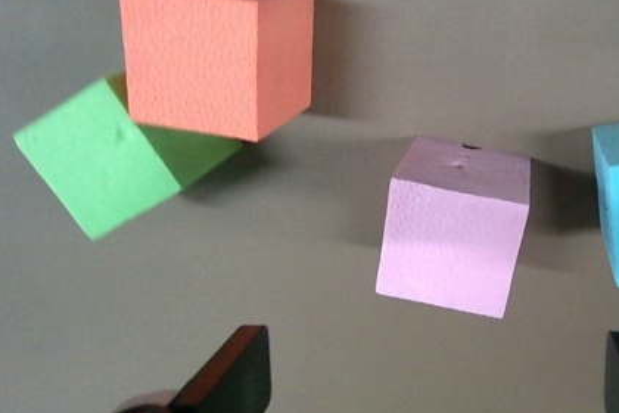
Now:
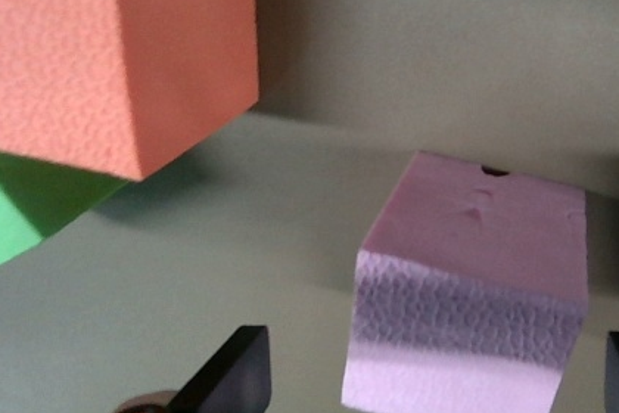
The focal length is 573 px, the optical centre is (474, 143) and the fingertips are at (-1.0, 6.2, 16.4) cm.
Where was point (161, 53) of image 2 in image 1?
[271, 65]
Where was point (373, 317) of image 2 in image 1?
[398, 224]
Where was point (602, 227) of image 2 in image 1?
[544, 185]
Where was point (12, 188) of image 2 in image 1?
[164, 155]
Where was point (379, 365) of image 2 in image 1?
[401, 259]
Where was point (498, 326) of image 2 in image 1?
[477, 225]
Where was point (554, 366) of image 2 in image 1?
[512, 249]
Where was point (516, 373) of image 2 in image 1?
[488, 258]
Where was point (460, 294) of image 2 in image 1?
[452, 204]
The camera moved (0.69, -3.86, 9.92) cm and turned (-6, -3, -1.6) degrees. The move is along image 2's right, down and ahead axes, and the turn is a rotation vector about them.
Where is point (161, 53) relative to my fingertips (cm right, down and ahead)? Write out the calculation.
Same point in image 1: (271, 65)
Lens distortion: small
Without the rotation = (271, 65) rotated by (6, 3, 1.6) degrees = (304, -1)
Parallax in x = 304 - 161 = 143 px
Pixels from centre = 304 - 474 = -170 px
Depth = (focal length × move right - pixels from centre × move ahead) / parallax = (573 × 0.69 - (-170) × 9.92) / 143 = (395.37 - (-1686.4)) / 143 = 2081.77 / 143 = 14.6 cm
Right of the camera = (x - centre x) × depth / focal length = (161 - 474) × 14.6 / 573 = -8.0 cm
Down from the camera = (y - centre y) × depth / focal length = (53 - 143) × 14.6 / 573 = -2.3 cm
Offset = (right, down, depth) - fingertips = (-8.0, -2.3, 14.6) - (-1.0, 6.2, 16.4) = (-7.0, -8.5, -1.8) cm
Between the fingers? no
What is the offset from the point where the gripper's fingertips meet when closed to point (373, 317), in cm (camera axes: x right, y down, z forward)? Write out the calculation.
Same point in image 1: (398, 224)
Lens distortion: small
Without the rotation = (398, 224) rotated by (6, 3, 1.6) degrees = (428, 161)
Parallax in y = 161 - 317 = -156 px
Pixels from centre = 161 - 143 = 18 px
Depth = (focal length × move down - pixels from centre × move ahead) / parallax = (573 × (-3.86) - 18 × 9.92) / (-156) = (-2211.78 - 178.56) / (-156) = -2390.34 / (-156) = 15.3 cm
Right of the camera = (x - centre x) × depth / focal length = (373 - 474) × 15.3 / 573 = -2.7 cm
Down from the camera = (y - centre y) × depth / focal length = (317 - 143) × 15.3 / 573 = 4.6 cm
Offset = (right, down, depth) - fingertips = (-2.7, 4.6, 15.3) - (-1.0, 6.2, 16.4) = (-1.7, -1.6, -1.1) cm
Between the fingers? maybe
